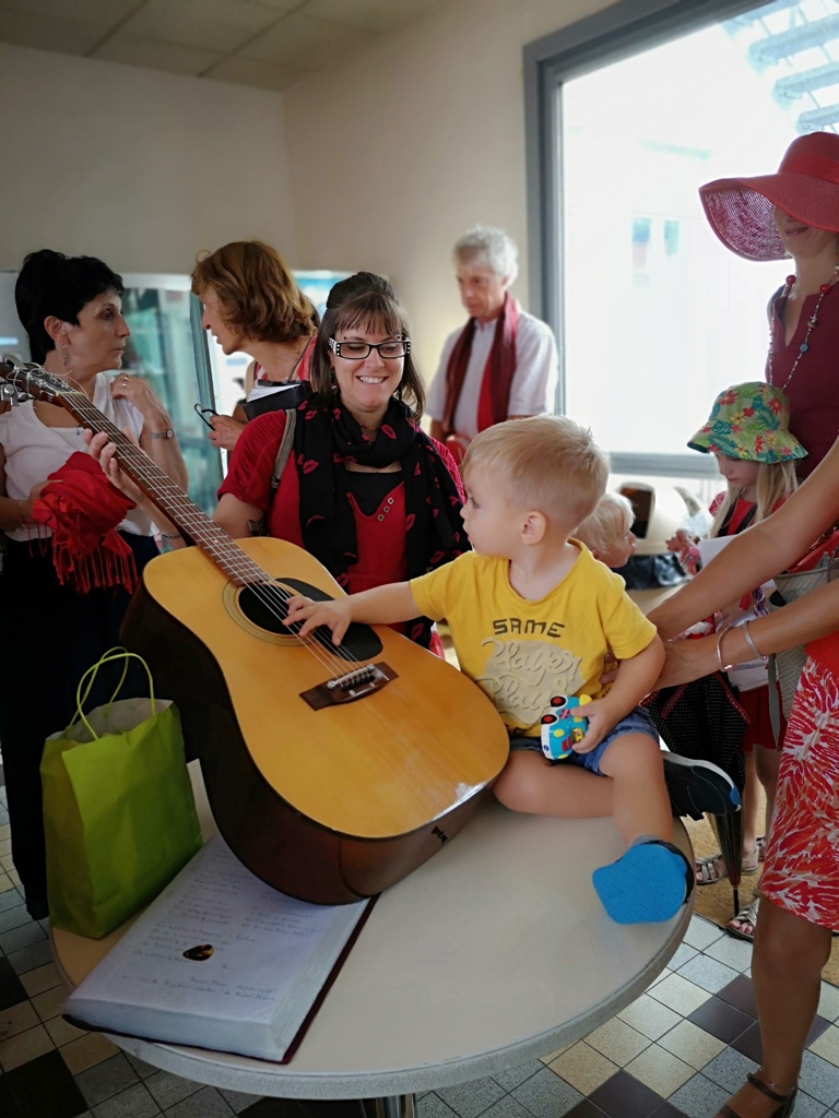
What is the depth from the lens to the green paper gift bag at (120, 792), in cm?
94.2
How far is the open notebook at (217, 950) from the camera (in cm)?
80.2
